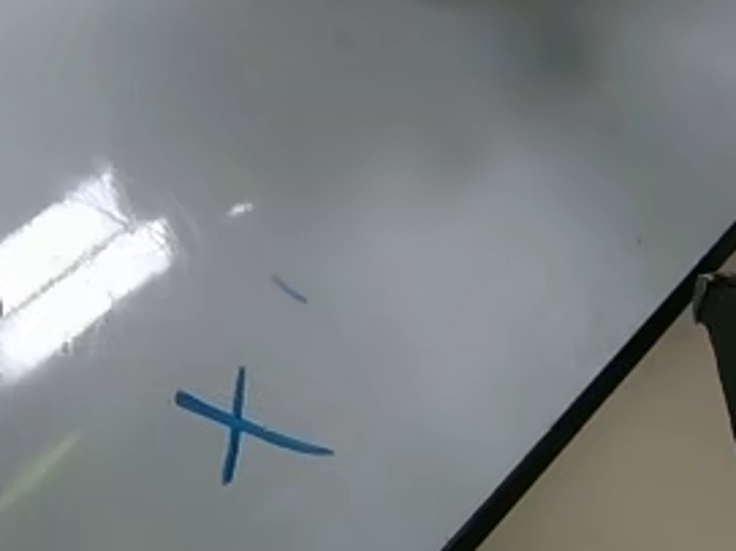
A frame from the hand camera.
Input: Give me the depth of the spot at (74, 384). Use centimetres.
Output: 17.3 centimetres
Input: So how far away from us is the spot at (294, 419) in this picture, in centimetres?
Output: 19.0 centimetres
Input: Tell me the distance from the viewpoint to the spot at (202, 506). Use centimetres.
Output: 17.7 centimetres
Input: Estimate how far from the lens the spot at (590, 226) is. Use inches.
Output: 9.3 inches
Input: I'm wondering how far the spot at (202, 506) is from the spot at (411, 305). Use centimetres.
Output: 5.7 centimetres
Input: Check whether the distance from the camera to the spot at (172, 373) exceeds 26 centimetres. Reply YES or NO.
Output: NO
